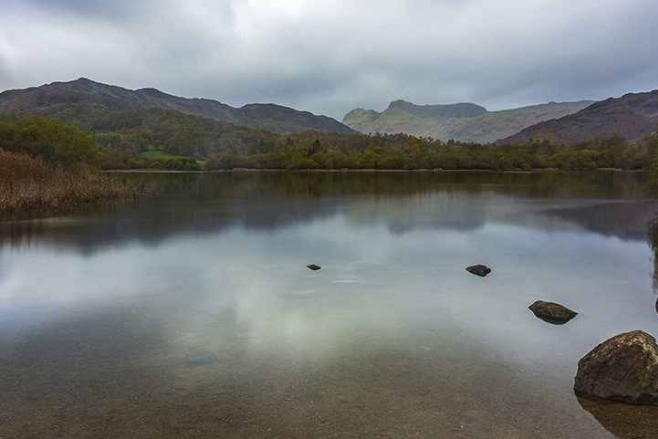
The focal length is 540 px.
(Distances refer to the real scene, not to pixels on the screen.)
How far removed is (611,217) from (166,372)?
28.9 meters

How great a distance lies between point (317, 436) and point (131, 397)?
2480 mm

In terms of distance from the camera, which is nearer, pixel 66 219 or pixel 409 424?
pixel 409 424

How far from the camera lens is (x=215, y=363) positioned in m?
7.84

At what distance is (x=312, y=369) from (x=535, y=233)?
58.9 ft

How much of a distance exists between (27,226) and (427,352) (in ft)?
67.8

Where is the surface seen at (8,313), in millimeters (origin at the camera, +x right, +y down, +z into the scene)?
(-6125, 1783, 10253)

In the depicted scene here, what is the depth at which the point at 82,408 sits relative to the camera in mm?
6275

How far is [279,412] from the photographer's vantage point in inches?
243

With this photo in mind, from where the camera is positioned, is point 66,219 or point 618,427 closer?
point 618,427

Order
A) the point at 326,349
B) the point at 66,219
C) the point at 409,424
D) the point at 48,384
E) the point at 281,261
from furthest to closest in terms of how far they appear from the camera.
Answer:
the point at 66,219 → the point at 281,261 → the point at 326,349 → the point at 48,384 → the point at 409,424

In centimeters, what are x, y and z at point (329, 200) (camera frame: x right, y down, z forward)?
(2, -152, 4145)

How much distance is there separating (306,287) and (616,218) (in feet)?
76.9

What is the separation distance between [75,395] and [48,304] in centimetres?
509

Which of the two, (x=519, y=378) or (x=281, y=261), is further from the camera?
(x=281, y=261)

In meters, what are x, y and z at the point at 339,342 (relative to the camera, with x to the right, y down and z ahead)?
(0.17, 1.97, 8.76)

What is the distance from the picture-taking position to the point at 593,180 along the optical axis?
79525 millimetres

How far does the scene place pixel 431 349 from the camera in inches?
333

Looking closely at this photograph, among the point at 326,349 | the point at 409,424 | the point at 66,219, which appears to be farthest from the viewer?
the point at 66,219

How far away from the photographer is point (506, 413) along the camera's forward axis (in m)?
6.19

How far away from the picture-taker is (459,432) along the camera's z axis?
225 inches

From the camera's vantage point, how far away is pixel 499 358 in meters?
8.08

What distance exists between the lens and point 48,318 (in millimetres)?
9975
